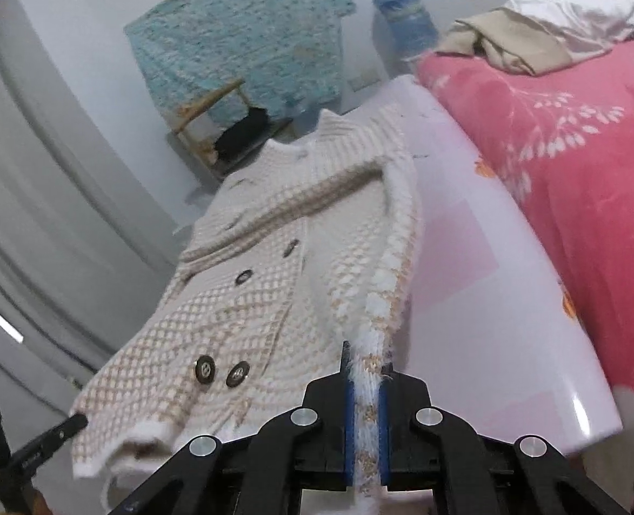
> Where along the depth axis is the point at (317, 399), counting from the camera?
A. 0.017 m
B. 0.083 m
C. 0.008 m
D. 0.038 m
B
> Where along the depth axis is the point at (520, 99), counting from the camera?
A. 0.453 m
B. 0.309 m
B
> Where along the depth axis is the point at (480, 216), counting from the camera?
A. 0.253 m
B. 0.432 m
A
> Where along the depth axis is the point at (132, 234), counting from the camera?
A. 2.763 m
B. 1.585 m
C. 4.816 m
B
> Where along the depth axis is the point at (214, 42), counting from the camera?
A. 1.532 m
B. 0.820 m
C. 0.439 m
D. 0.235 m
A
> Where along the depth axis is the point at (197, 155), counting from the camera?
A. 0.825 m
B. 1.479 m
B
